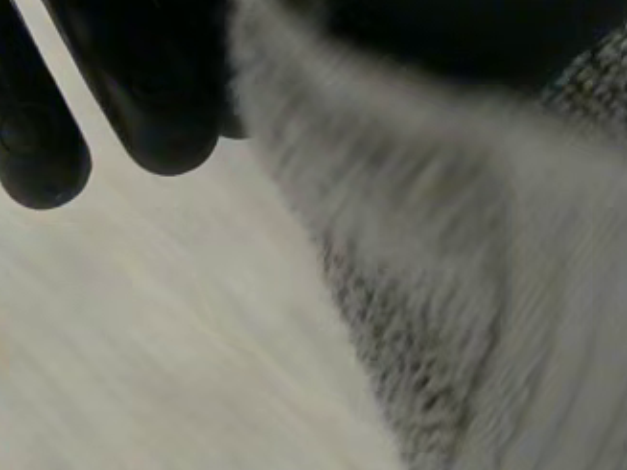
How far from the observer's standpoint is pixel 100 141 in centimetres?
55.6

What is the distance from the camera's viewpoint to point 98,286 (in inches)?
21.43

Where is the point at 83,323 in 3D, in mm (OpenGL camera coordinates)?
(-167, -64, -539)

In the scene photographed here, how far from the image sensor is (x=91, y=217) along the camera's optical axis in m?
0.549

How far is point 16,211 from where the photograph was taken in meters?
0.539

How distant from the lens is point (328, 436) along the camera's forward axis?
0.563 meters

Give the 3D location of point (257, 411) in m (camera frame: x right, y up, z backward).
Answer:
(-0.041, -0.128, -0.555)

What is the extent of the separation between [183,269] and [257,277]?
2.21 inches

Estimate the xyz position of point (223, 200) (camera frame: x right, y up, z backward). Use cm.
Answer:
(-6.9, 2.7, -56.9)

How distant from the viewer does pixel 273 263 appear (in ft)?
1.872

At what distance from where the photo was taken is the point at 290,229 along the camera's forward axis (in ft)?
1.897

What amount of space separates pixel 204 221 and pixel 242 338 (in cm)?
9.1

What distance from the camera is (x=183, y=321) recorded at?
0.553 m

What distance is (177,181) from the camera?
56.4 cm

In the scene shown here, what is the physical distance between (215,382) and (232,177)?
6.02 inches
